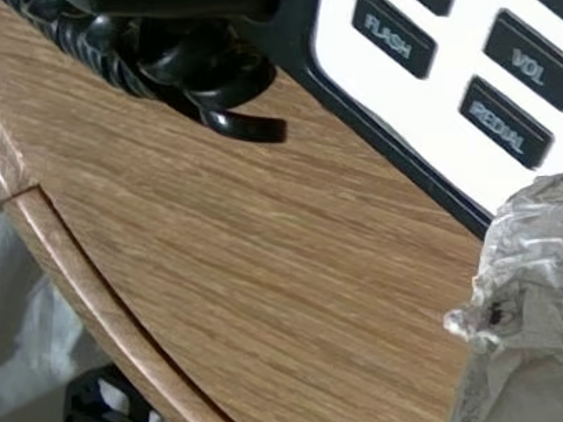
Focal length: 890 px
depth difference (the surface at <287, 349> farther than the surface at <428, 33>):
0.125 meters
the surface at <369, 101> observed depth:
0.136 meters
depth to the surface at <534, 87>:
0.108 meters
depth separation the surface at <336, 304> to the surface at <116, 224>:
0.060 meters
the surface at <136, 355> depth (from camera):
0.297 meters
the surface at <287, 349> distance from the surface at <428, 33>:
0.140 meters
